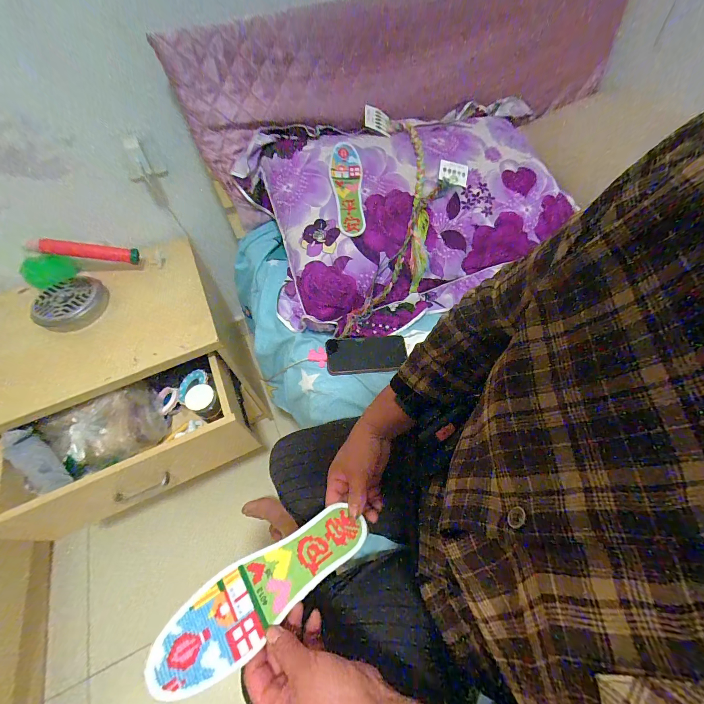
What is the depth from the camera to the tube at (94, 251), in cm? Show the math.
Edges: (37, 245), (140, 257)
True size across the line of sight ≈ 24.8 cm
Apparent size = √((140 − 37)² + (257 − 245)²) = 104 px
Focal length ≈ 310 px
Distance from the camera = focal length × true size / apparent size = 310 × 24.8 / 104 = 73.9 cm
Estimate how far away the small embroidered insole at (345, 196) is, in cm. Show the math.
Edges: (344, 142), (350, 237)
True size across the line of sight ≈ 19.9 cm
Apparent size = √((350 − 344)² + (237 − 142)²) = 95 px
Distance from the camera = focal length × true size / apparent size = 310 × 19.9 / 95 = 64.9 cm
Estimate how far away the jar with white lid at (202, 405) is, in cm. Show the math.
Edges: (183, 403), (220, 403)
True size across the line of sight ≈ 7.7 cm
Apparent size = 220 − 183 = 37 px
Distance from the camera = focal length × true size / apparent size = 310 × 7.7 / 37 = 64.5 cm
